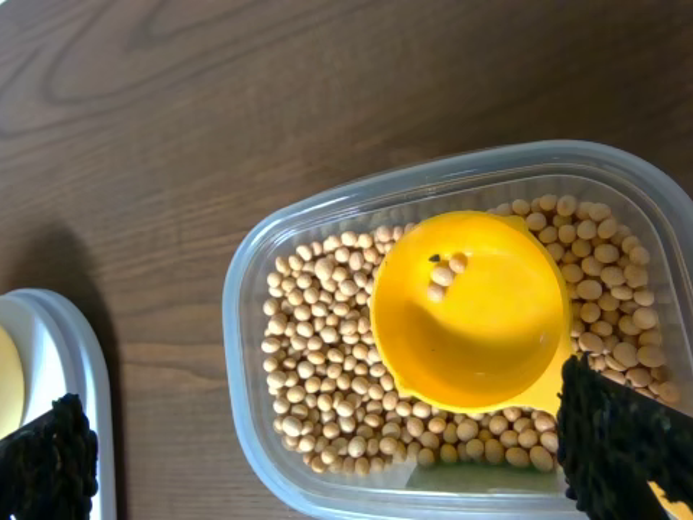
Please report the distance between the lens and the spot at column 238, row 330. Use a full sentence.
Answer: The depth of the spot at column 238, row 330 is 18.5 centimeters.
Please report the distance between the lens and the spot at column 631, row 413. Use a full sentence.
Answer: The depth of the spot at column 631, row 413 is 8.1 centimeters.
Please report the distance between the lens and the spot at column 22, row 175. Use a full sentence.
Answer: The depth of the spot at column 22, row 175 is 36.2 centimeters.
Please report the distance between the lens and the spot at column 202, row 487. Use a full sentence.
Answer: The depth of the spot at column 202, row 487 is 27.3 centimeters.
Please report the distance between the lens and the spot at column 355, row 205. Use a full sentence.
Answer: The depth of the spot at column 355, row 205 is 18.0 centimeters.
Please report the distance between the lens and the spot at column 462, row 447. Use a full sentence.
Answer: The depth of the spot at column 462, row 447 is 17.2 centimeters.
